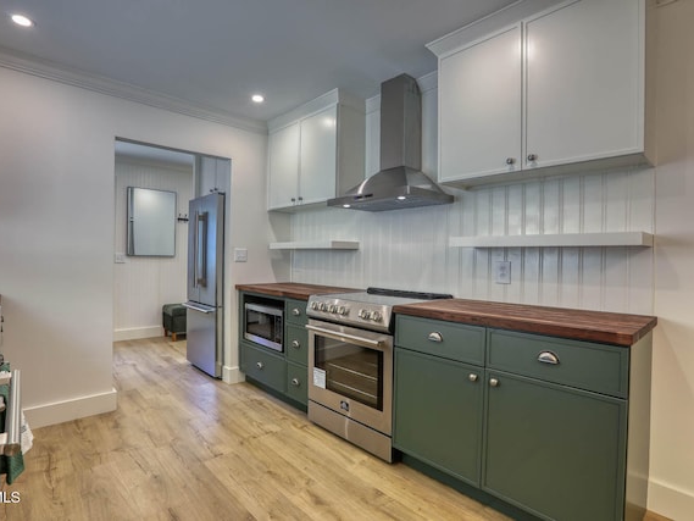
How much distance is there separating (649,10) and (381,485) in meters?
2.60

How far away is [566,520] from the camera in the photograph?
1602 mm

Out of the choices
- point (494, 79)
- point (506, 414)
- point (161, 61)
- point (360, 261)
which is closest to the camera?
point (506, 414)

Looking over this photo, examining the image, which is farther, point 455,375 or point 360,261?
point 360,261

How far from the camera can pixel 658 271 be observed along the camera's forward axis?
6.18 feet

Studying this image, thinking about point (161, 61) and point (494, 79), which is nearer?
point (494, 79)

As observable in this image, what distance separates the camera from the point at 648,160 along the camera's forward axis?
6.03 feet

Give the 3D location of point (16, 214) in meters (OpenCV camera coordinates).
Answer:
(-2.18, -0.31, 2.59)

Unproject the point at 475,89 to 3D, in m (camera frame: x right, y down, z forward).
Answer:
(0.71, -0.95, 2.20)

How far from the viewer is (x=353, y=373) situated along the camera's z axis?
8.21 ft

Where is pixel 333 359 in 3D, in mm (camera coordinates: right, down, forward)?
(-90, 664, 2640)

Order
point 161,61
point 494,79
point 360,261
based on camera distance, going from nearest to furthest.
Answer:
point 494,79, point 161,61, point 360,261

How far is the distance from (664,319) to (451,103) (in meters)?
1.55

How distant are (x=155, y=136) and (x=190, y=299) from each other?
1.72m

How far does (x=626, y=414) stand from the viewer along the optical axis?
4.79 ft

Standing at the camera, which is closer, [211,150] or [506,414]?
[506,414]

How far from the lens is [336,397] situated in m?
2.59

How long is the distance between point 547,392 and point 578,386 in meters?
0.13

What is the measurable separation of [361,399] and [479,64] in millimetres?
2065

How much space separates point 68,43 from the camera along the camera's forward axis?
2.42 meters

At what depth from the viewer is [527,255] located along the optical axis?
91.1 inches

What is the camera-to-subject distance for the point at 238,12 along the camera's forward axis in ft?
6.90

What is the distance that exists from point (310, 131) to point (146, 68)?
4.17 ft
